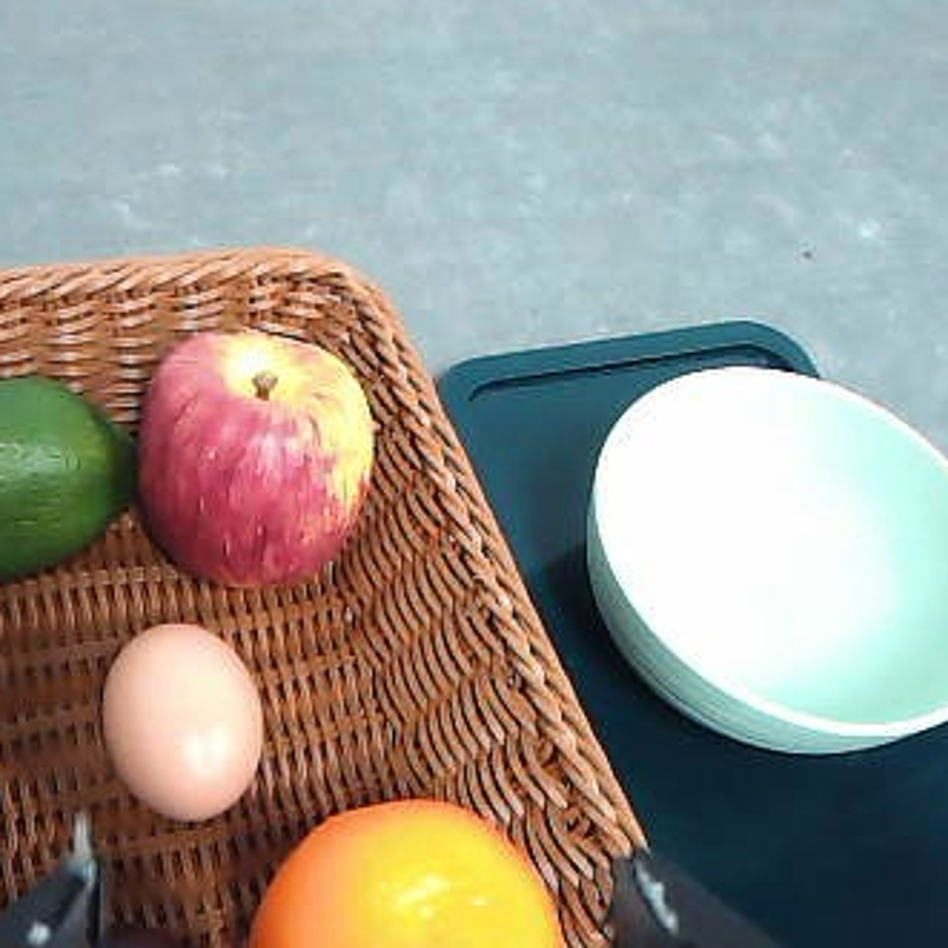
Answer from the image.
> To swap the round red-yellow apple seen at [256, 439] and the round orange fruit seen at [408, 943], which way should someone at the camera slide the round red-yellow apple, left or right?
Right.
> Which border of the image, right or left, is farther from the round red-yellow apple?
Right.
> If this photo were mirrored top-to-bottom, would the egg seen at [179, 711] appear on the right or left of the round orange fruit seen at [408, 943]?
Left.
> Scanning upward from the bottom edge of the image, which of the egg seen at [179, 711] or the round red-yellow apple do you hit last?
The round red-yellow apple.
